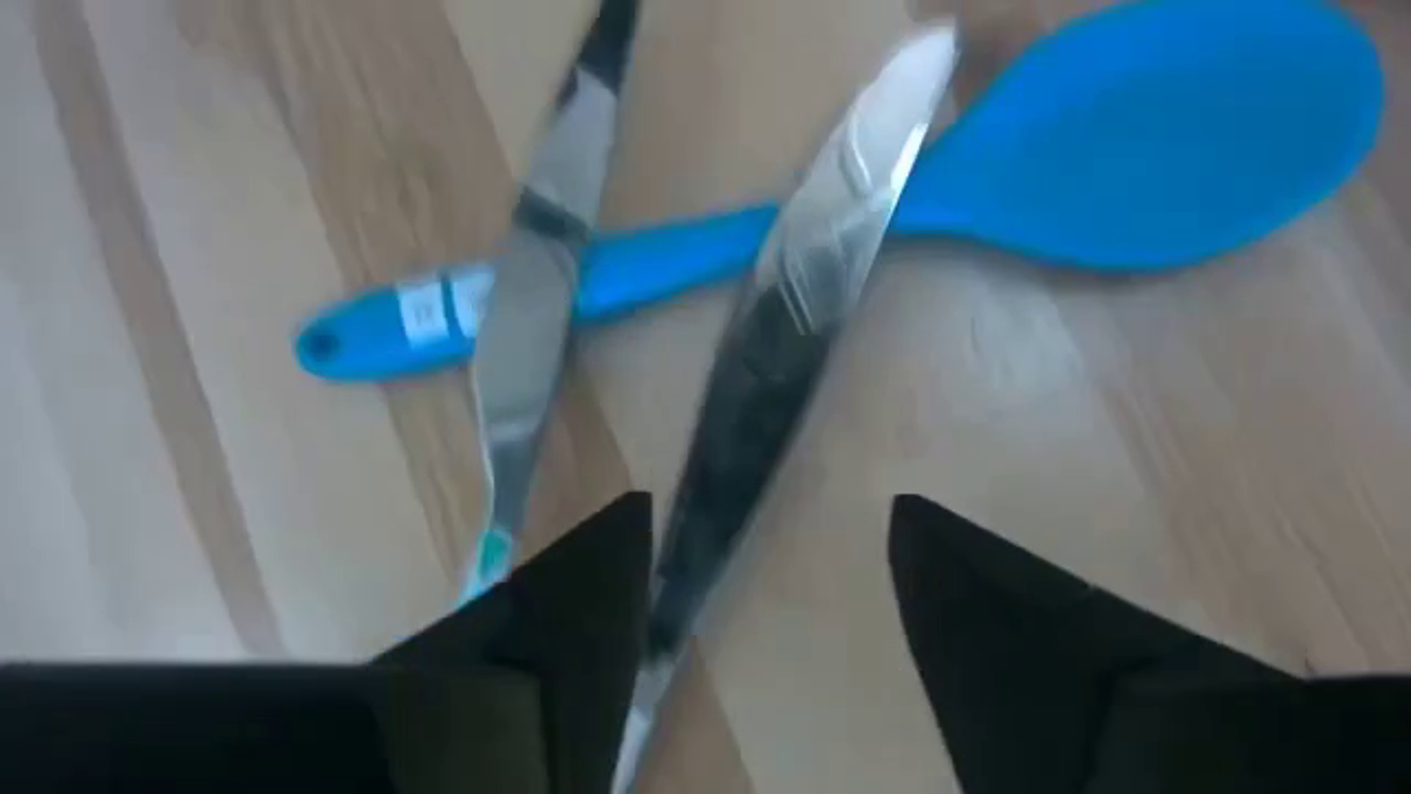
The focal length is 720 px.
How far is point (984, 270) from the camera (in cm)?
13.3
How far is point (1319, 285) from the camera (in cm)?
12.2
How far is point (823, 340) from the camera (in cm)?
12.7
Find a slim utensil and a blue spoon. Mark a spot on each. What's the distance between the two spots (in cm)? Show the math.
Slim utensil: pixel (801, 294), depth ~ 12.7 cm
Blue spoon: pixel (1173, 124), depth ~ 11.8 cm
Gap across the image ~ 6.7 cm
Depth gap = 12.7 - 11.8 = 0.9 cm
Distance = sqrt(gap across the image**2 + depth gap**2) = sqrt(6.7**2 + 0.9**2) = 6.8 cm
